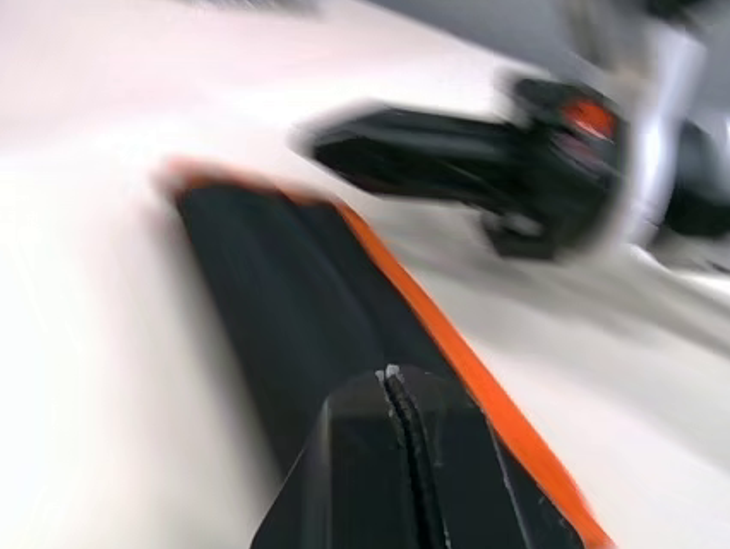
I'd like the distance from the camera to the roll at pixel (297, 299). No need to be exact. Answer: 0.20 m
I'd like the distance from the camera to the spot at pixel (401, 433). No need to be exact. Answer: 0.07 m
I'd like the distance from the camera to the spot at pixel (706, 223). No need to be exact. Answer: 0.26 m
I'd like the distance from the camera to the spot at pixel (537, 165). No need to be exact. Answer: 0.25 m
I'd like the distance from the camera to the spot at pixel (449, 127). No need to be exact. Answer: 0.26 m
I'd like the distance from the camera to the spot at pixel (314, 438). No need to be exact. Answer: 0.07 m
